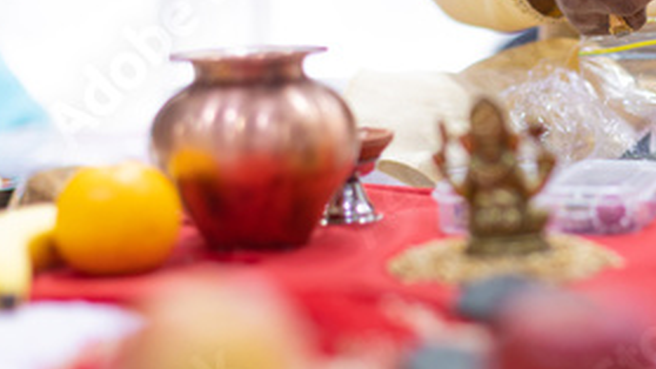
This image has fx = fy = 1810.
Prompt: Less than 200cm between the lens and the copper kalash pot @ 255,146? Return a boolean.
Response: True

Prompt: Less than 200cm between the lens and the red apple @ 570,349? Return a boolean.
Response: True

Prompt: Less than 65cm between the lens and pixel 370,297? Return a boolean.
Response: False

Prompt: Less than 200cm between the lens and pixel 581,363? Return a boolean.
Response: True

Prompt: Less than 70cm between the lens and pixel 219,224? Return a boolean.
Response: False

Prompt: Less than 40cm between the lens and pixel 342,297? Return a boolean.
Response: False

